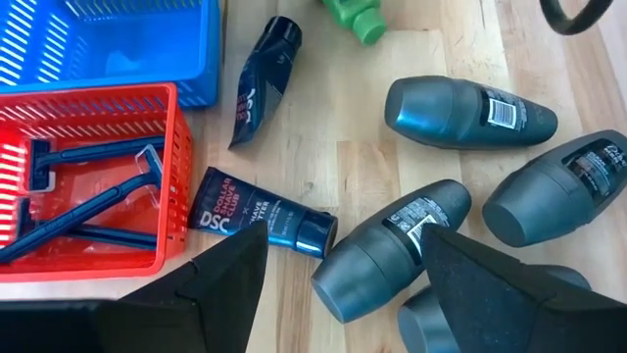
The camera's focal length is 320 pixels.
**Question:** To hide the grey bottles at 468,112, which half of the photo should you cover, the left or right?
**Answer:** right

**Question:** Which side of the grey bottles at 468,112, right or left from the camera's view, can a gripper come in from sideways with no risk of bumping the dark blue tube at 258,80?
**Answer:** right

